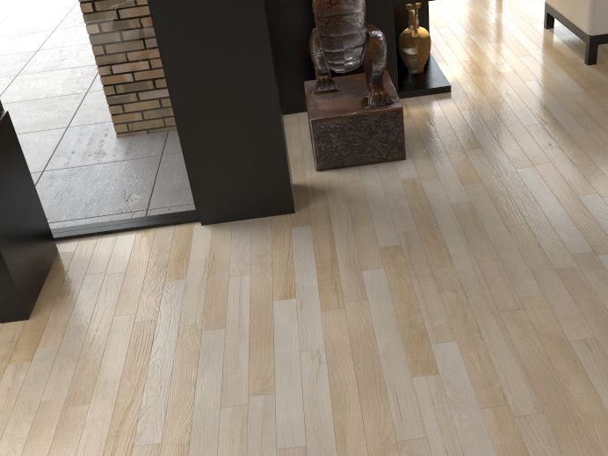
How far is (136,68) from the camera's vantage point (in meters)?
3.76

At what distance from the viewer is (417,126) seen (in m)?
4.85

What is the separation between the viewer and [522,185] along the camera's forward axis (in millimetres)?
3980

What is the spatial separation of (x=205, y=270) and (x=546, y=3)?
12.9 feet

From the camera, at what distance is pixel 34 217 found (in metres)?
3.74

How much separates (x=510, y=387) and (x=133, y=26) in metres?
2.32

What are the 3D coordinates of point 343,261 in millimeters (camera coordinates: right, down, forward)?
(183, 154, 3549)

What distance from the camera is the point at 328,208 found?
4.03 m

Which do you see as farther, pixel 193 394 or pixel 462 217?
pixel 462 217

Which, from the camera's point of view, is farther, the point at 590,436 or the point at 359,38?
the point at 359,38

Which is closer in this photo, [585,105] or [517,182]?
[517,182]

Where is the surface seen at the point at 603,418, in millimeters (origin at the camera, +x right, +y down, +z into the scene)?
(980, 621, 2466)

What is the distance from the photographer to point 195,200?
4026 millimetres

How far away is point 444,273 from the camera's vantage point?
3352mm

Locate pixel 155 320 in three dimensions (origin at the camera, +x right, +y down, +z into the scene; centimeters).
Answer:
(-64, 40, 332)

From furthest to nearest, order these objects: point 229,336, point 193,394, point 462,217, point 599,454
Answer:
1. point 462,217
2. point 229,336
3. point 193,394
4. point 599,454

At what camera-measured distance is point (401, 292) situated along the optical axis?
129 inches

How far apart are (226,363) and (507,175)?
1.94 meters

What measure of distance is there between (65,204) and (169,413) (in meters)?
1.69

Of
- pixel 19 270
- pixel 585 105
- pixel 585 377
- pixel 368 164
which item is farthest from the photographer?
pixel 585 105

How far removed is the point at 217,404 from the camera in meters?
2.77

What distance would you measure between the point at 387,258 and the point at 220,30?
49.5 inches

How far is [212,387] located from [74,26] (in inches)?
71.8
